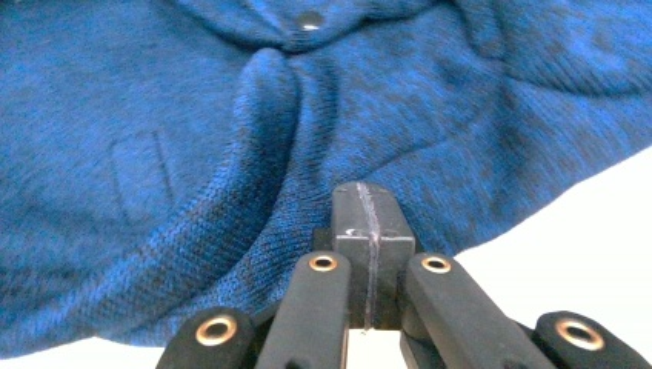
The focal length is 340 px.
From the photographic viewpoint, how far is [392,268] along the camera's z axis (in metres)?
0.082

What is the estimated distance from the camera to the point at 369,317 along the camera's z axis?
82mm

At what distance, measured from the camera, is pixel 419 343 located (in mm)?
74

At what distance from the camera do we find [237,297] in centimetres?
10.4

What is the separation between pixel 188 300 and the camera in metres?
0.109

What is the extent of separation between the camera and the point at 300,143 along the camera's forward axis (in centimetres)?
13.2

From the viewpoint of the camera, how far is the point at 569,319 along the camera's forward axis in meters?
0.059

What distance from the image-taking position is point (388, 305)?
8.2 centimetres
